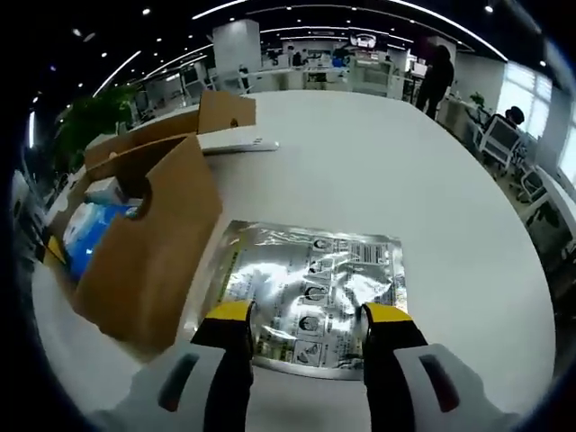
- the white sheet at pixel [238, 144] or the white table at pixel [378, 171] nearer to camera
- the white table
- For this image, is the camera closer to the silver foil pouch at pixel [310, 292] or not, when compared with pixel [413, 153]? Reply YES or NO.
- YES
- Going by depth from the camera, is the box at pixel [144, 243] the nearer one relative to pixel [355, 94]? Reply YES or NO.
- YES
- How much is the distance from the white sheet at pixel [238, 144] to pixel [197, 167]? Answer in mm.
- 190 millimeters
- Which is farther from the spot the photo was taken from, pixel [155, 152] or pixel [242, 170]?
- pixel [242, 170]
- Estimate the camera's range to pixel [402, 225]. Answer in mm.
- 171 millimeters
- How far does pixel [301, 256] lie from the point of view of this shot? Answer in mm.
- 151 millimeters
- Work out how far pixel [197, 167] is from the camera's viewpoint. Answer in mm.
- 138 millimeters
